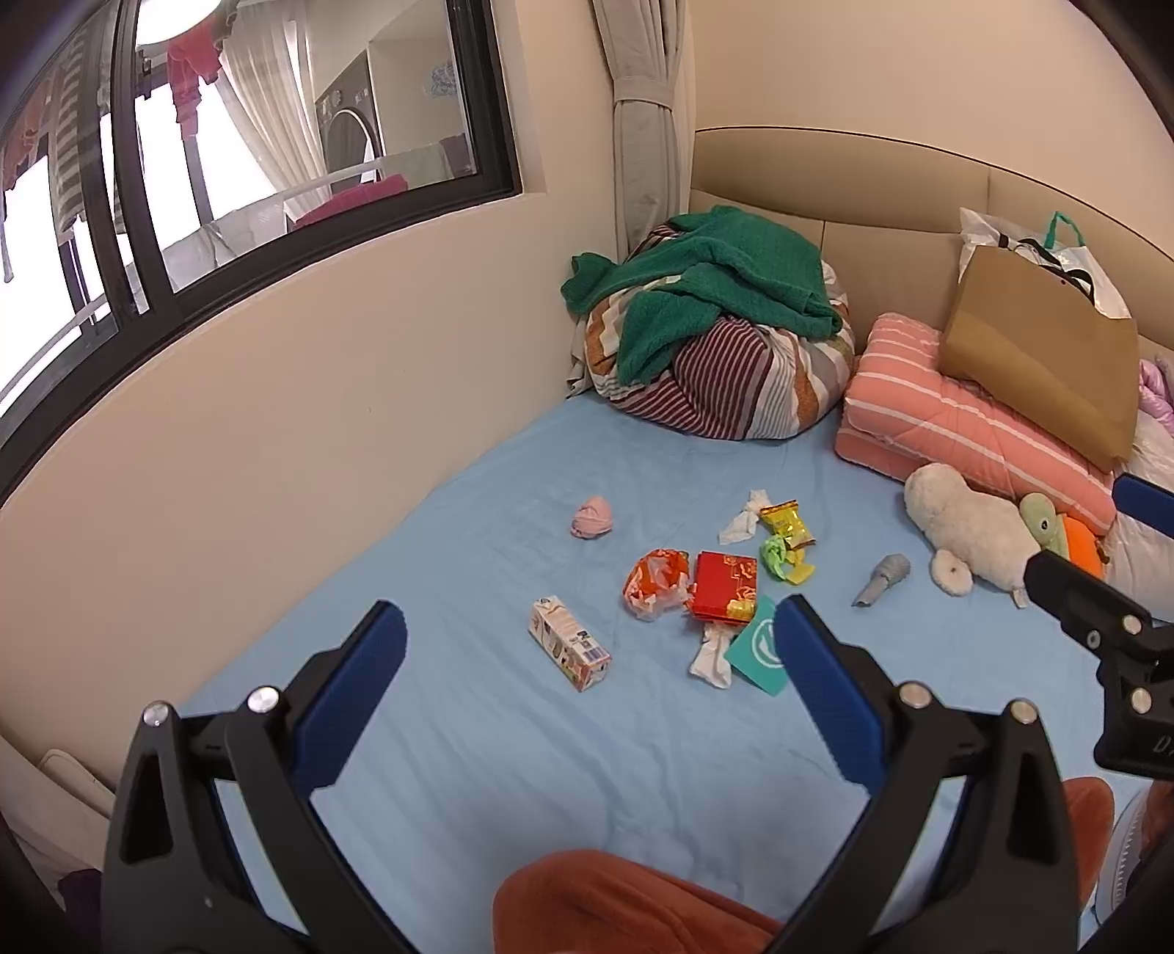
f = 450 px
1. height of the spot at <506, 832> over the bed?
about 0.0 centimeters
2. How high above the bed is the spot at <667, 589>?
about 3.3 centimeters
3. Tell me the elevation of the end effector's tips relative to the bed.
about 41.1 centimeters
